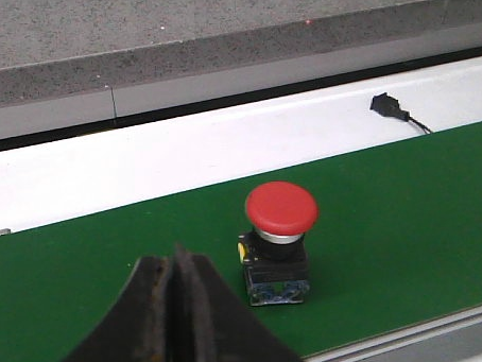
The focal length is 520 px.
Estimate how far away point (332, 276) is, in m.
0.33
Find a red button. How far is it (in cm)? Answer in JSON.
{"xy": [280, 208], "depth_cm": 28.1}
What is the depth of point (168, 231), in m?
0.37
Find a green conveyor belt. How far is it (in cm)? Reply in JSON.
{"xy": [406, 245], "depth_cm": 34.5}
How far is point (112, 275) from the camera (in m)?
0.34
